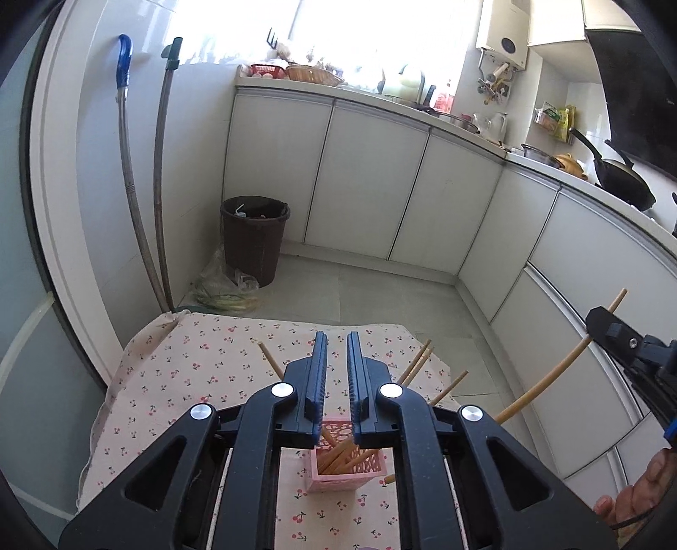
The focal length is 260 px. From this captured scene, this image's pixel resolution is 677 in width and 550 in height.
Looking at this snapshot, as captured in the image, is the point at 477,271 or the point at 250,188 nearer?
the point at 250,188

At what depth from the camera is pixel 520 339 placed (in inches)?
30.08

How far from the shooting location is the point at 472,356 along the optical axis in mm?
912

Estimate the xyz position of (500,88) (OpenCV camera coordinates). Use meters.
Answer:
(1.058, -1.227, 1.121)

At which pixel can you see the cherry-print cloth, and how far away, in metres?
(190, 372), 0.350 metres

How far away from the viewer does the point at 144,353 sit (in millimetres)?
367

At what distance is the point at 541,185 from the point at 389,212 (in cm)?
66.6

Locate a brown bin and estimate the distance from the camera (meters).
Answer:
[253, 237], 0.832 meters

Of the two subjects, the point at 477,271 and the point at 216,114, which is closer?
the point at 216,114

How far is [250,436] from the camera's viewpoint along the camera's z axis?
0.180ft

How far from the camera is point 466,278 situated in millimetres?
1197

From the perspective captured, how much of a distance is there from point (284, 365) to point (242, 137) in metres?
0.902

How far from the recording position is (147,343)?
15.31 inches

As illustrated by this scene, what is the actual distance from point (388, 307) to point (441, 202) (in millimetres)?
521

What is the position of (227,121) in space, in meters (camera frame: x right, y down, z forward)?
(-0.435, -0.605, 0.821)

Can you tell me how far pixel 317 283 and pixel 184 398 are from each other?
81.8cm

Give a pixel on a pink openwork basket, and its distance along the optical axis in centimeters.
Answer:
(347, 470), 22.5 centimeters

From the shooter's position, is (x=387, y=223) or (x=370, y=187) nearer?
(x=370, y=187)

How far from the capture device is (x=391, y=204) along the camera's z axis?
1073 millimetres

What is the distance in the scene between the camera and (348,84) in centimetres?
123.6
